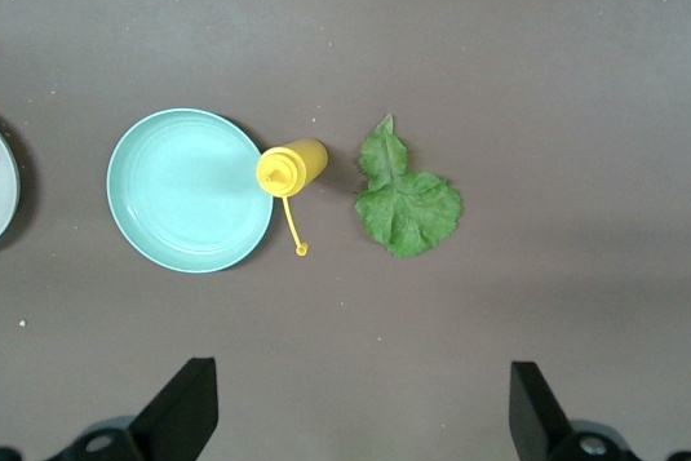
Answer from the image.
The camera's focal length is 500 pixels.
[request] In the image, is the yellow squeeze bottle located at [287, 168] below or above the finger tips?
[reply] The yellow squeeze bottle located at [287, 168] appears above the finger tips in the image.
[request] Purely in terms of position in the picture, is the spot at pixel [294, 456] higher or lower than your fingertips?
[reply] The spot at pixel [294, 456] is lower in the picture.
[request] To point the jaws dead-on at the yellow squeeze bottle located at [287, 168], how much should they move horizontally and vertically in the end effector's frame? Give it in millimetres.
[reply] You'd move 89 millimetres to the left and 46 millimetres up.
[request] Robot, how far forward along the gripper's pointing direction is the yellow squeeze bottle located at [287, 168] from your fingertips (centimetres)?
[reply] Approx. 29.7 centimetres.
